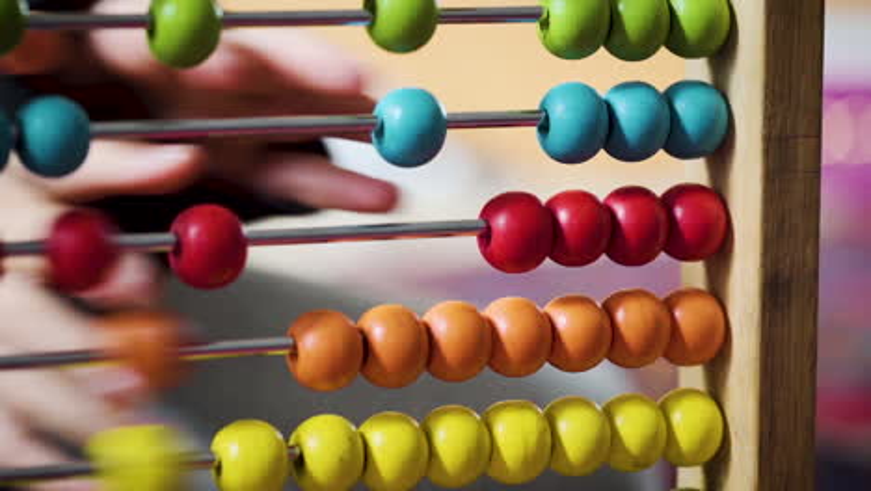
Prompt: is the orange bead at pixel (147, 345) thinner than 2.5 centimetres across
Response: Yep

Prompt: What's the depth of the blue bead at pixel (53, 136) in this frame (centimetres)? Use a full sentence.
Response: The z-distance from the camera to the blue bead at pixel (53, 136) is 38.2 centimetres.

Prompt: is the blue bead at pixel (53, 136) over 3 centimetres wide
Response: Nope

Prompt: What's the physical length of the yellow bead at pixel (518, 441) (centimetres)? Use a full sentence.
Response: The true length of the yellow bead at pixel (518, 441), not its pixel size, is 1.8 centimetres.

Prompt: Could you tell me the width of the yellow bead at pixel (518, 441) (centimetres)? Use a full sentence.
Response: The yellow bead at pixel (518, 441) is roughly 1.2 centimetres across.

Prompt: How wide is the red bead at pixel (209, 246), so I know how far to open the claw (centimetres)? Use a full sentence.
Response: From the image, the width of the red bead at pixel (209, 246) is estimated at 1.6 centimetres.

